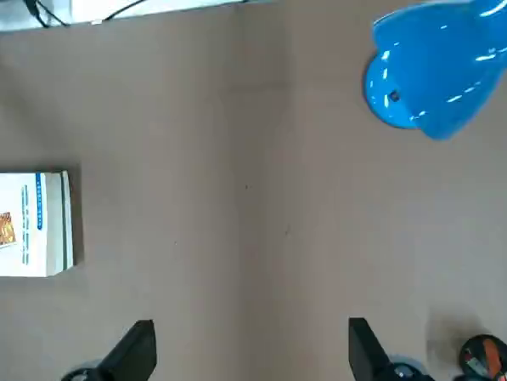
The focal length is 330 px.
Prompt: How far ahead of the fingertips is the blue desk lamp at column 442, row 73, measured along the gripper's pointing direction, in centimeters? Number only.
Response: 9.5

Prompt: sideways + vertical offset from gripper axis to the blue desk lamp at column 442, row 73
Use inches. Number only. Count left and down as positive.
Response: [-5.1, -5.5]

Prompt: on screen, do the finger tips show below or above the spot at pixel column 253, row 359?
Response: above

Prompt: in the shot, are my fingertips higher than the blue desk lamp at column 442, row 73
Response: no

